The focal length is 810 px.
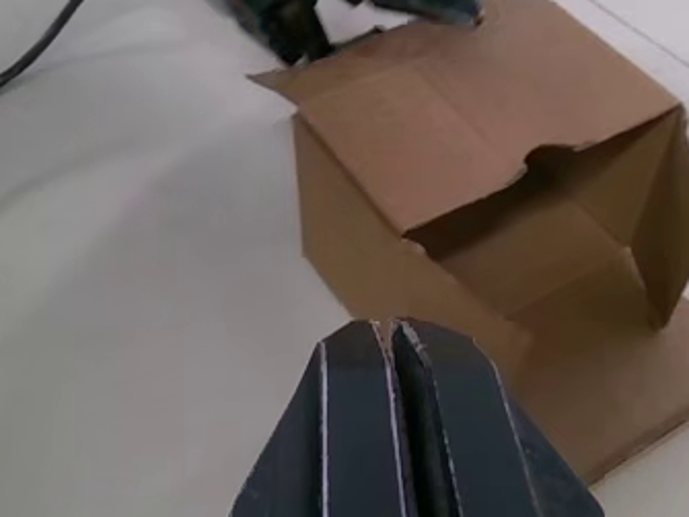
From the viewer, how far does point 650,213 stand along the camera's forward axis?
24.9cm

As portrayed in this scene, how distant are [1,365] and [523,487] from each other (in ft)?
0.812

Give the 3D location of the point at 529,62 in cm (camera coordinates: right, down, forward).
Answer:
(5.6, -5.8, 24.2)

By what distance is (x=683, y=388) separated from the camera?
23.7 centimetres

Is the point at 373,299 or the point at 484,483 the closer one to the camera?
the point at 484,483

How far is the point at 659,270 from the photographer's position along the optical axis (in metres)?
0.247

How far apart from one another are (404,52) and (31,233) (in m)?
0.161

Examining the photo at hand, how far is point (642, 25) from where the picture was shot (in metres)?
0.366

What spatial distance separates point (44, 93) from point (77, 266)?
0.337ft

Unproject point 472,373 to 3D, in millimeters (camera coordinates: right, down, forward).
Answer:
(12, 11, 76)

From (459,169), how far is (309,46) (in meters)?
0.098

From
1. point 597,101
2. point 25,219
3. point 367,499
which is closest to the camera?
point 367,499

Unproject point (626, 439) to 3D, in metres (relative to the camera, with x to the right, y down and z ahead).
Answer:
(0.081, 0.052, 0.227)

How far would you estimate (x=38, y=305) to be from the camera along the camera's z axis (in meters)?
0.288

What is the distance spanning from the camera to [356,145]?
0.223 m

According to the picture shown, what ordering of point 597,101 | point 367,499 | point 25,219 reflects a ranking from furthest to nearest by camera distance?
point 25,219
point 597,101
point 367,499

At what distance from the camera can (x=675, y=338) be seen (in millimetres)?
248

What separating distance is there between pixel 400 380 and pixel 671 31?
13.18 inches

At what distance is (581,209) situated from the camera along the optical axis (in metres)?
0.281

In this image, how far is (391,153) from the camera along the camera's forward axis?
0.221 metres

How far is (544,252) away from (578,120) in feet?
0.194

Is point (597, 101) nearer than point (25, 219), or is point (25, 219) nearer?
point (597, 101)

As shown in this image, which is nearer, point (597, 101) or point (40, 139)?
point (597, 101)
